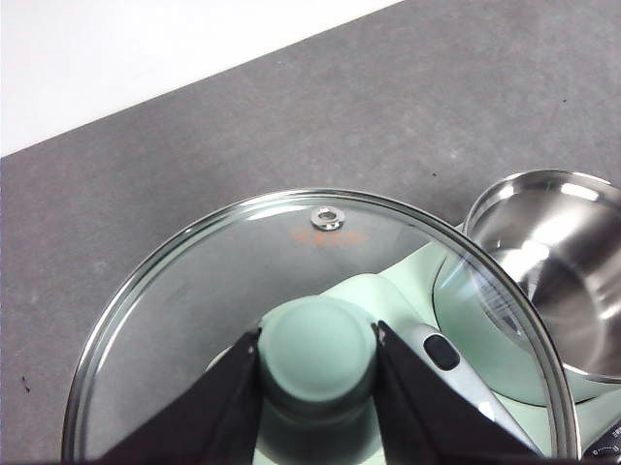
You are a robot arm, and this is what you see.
Judging by the image, how wide do you think the smooth matt mint knob is? Give it in centimetres. No need to be exact. Format: JSON
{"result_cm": 3}
Quick one: depth of the smooth matt mint knob? Give it in centimetres. No need to be exact. Format: JSON
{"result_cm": 10}
